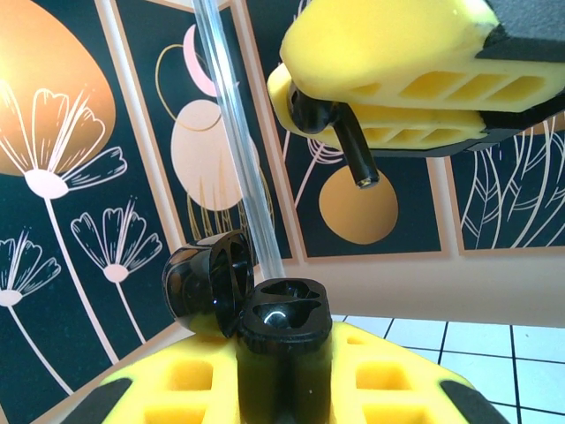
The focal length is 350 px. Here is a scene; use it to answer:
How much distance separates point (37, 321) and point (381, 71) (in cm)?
56.3

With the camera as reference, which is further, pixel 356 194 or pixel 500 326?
pixel 356 194

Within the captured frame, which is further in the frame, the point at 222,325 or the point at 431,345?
the point at 431,345

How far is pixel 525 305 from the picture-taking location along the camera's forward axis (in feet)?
2.098

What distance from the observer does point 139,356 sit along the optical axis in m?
0.579

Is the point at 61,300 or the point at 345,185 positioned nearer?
the point at 61,300

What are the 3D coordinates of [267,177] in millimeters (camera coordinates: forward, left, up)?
(862, 34, 91)

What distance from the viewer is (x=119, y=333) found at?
0.566m

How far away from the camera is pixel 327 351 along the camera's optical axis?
0.224 feet

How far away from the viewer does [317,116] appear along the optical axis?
8.1cm

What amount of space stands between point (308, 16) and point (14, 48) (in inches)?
23.30

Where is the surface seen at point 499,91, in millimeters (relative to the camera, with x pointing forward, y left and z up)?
(82, -52, 29)

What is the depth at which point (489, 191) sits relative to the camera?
0.625 meters

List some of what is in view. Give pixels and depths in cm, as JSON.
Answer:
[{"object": "glossy black open-lidded case", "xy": [284, 320], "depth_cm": 7.9}, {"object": "smooth black stemmed earbud", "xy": [350, 146], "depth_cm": 8.3}]

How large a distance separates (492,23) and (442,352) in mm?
614

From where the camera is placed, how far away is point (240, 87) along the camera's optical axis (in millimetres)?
826

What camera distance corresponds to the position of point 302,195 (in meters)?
0.826

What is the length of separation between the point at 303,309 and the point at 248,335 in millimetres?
17
